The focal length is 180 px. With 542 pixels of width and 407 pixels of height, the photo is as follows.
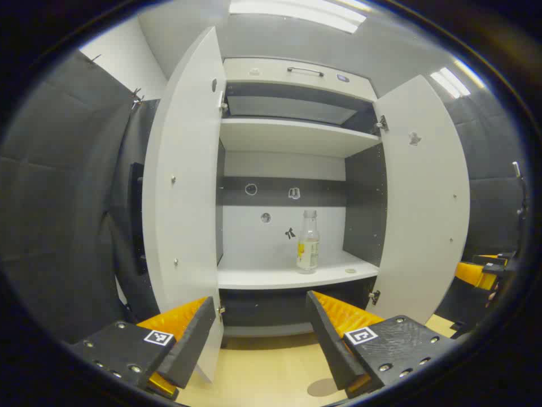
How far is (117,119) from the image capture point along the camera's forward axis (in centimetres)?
60.0

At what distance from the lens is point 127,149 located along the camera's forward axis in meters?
0.628

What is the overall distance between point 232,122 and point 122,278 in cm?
85.9

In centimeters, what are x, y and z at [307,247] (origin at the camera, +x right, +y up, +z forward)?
(9.8, -13.3, 46.0)

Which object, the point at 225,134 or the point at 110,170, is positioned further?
the point at 110,170

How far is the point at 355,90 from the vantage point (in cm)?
40.9

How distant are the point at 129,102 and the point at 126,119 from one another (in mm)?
150

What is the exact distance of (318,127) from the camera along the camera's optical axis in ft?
1.357

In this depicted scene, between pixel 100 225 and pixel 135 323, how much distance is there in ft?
2.032

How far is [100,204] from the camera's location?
537 millimetres

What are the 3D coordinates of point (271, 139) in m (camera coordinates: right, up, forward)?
(0.005, 0.210, 0.492)

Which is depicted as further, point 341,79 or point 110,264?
point 110,264

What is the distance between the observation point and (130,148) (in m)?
0.633

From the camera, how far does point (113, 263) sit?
538 millimetres

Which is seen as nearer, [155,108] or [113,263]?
[113,263]

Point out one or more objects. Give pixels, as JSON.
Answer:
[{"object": "round brown coaster", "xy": [322, 386]}, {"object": "cabinet", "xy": [289, 85]}, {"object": "wooden table", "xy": [265, 367]}]

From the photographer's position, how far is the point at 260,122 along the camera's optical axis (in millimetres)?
399

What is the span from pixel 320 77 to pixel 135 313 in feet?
4.439
